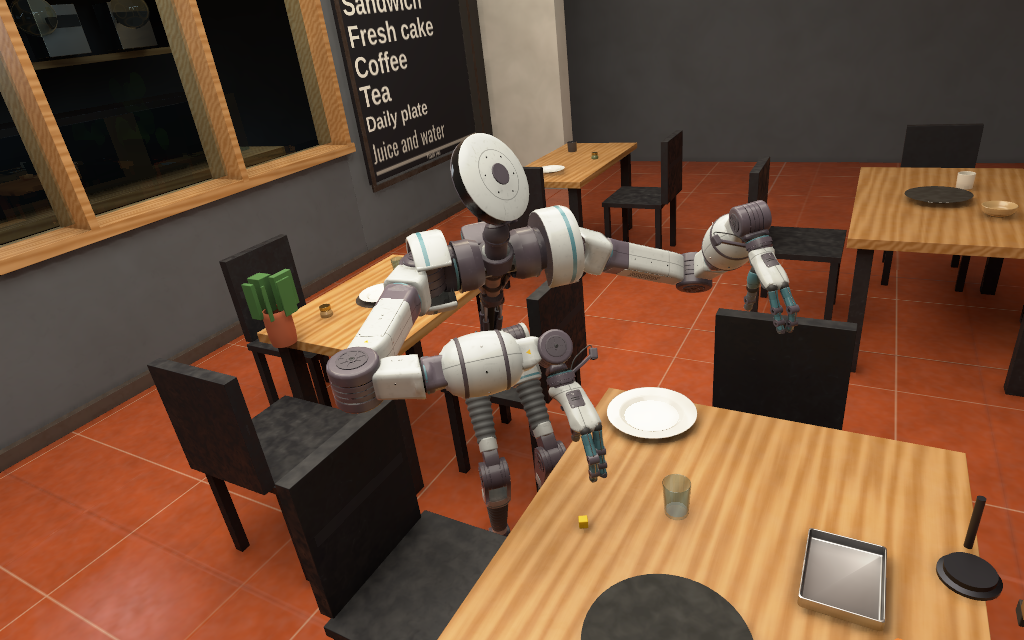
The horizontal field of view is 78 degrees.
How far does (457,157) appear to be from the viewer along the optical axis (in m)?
1.575

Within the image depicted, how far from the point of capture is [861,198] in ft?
11.171

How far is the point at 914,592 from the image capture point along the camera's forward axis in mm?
1250

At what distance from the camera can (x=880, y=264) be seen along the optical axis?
14.326ft

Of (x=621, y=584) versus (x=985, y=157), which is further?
(x=985, y=157)

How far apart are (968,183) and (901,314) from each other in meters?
0.802

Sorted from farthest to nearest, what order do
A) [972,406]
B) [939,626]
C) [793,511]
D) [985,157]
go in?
[985,157] > [972,406] > [793,511] > [939,626]

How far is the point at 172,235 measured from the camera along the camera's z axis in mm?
3994

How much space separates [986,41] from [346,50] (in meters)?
5.756

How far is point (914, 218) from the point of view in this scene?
120.30 inches

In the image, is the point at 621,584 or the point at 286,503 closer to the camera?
the point at 621,584

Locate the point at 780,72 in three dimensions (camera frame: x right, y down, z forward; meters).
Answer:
(2.852, -2.629, 6.675)

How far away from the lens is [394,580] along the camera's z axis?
5.765 ft

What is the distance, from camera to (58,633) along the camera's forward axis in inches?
91.00

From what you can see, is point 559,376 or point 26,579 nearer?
point 559,376

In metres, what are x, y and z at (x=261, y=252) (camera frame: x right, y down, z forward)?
(-1.289, -0.347, 3.233)

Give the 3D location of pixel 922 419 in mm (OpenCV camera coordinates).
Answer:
(1861, 451, 2849)

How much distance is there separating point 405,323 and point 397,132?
4.574m

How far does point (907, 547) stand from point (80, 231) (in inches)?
159.01

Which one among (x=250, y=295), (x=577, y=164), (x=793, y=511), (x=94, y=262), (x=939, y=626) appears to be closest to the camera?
(x=939, y=626)

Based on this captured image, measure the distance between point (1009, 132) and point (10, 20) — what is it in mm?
7770

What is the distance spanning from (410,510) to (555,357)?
82.6cm

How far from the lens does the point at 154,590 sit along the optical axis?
244.5cm
